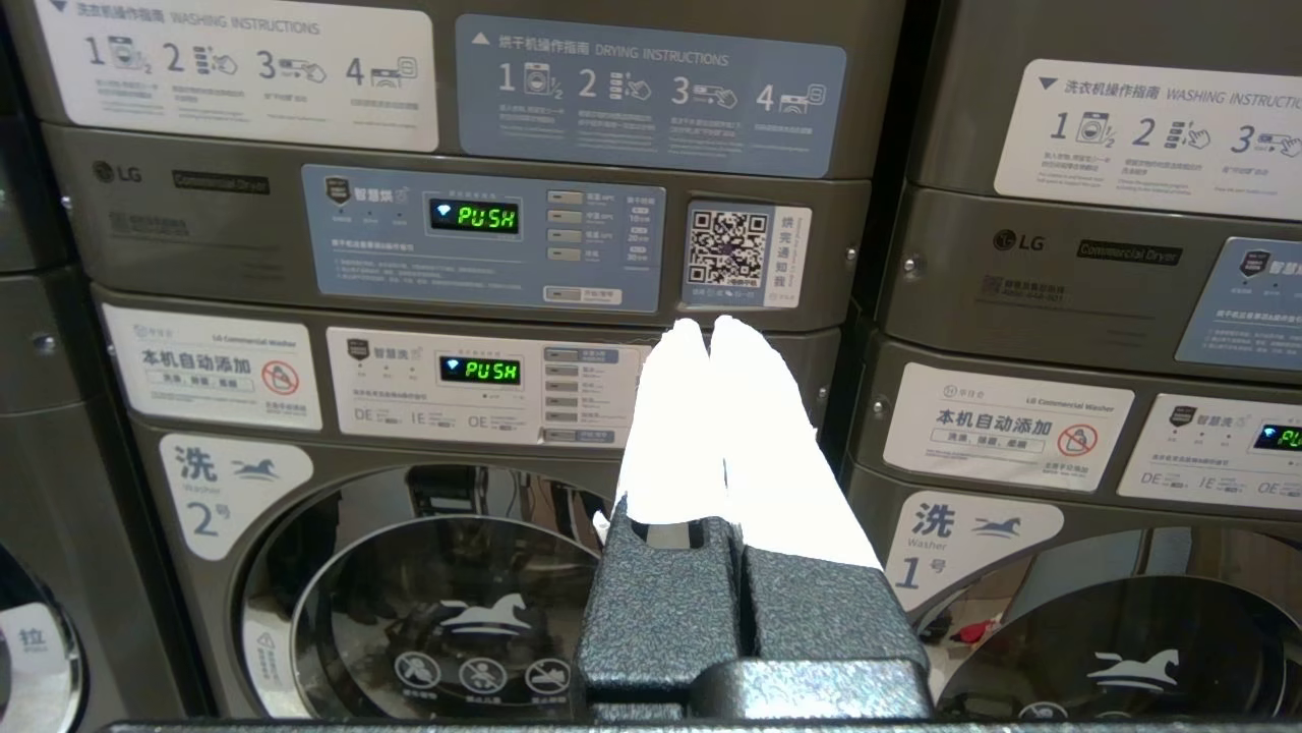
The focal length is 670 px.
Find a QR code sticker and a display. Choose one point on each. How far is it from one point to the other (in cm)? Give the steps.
QR code sticker: pixel (729, 232), depth ≈ 54.2 cm
Display: pixel (454, 215), depth ≈ 52.5 cm
Offset in the image plane ≈ 22.0 cm
Depth offset = 54.2 − 52.5 = 1.7 cm
Distance = √(offset in the image plane² + depth offset²) = √(22.0² + 1.7²) = 22.1 cm
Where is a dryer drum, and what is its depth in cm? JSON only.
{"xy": [418, 586], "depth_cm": 70.7}
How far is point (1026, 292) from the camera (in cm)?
53.9
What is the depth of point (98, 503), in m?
0.688
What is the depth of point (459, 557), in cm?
69.1
